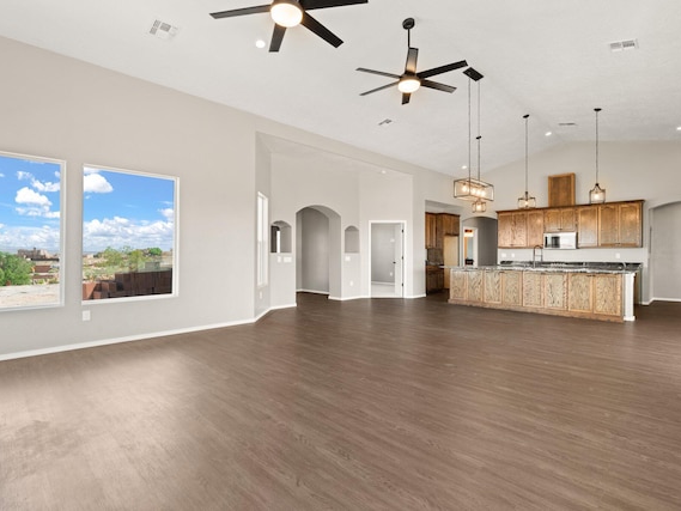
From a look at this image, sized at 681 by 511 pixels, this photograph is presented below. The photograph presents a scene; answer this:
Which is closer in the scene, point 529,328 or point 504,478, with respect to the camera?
point 504,478

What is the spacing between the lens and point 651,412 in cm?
291

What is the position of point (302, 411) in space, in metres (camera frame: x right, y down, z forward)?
(-0.30, 1.24, 2.94)

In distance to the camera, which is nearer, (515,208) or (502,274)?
(502,274)

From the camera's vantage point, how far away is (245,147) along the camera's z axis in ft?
21.1

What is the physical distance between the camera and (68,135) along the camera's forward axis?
4.71 m

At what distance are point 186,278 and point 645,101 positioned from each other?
8.52 meters

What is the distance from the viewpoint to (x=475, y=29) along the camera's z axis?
4.92 m

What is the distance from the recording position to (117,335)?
5129 millimetres

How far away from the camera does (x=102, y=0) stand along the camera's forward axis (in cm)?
393

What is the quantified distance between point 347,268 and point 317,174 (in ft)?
8.66

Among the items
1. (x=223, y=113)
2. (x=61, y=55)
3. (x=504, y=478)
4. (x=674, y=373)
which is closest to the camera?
(x=504, y=478)

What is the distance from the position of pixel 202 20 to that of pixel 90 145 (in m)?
2.18

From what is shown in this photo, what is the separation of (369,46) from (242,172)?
9.42ft

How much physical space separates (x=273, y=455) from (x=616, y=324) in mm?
6735

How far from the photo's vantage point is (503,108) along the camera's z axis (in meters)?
7.69

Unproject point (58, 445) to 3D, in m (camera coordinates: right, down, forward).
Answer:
(-1.86, 1.25, 2.44)

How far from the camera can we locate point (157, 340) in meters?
5.26

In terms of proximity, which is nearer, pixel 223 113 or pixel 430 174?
pixel 223 113

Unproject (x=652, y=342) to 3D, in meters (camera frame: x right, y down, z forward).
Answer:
(4.38, 1.22, 5.15)

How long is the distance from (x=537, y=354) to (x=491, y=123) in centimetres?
574

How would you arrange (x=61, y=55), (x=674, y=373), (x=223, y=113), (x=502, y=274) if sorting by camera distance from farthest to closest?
(x=502, y=274) > (x=223, y=113) > (x=61, y=55) > (x=674, y=373)

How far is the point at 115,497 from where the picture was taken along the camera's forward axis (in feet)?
6.30
